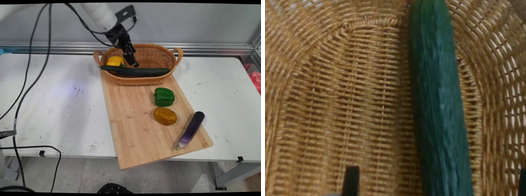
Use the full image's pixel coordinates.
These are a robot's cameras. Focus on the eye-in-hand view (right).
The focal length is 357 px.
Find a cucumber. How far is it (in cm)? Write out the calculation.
Pixel: (440, 119)
Opposite edges: (414, 115), (463, 109)
Apparent span = √((463 - 414)² + (115 - 109)²) = 49 px
Physical span ≈ 3.5 cm
Depth = focal length · physical span / apparent span = 357 · 3.5 / 49 = 25.5 cm
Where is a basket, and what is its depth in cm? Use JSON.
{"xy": [306, 119], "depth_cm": 30.3}
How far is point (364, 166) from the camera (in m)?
0.290
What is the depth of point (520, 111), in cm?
27.4
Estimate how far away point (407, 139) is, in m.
0.294
